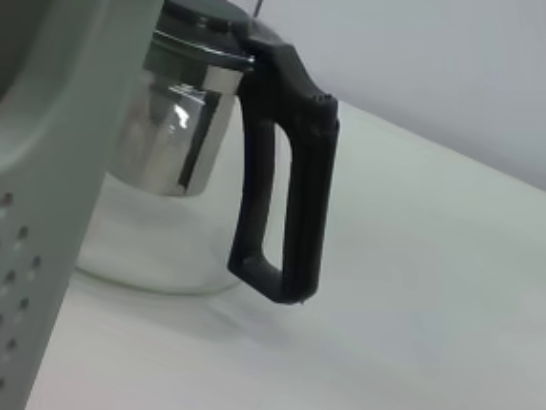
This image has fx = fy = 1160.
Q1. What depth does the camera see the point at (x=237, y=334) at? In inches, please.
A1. 19.7

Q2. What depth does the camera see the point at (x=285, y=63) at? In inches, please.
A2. 18.6

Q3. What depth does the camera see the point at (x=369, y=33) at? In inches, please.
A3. 35.4

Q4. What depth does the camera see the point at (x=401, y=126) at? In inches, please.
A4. 35.8

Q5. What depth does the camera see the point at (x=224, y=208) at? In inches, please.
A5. 21.5

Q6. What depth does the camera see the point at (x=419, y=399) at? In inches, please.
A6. 19.6

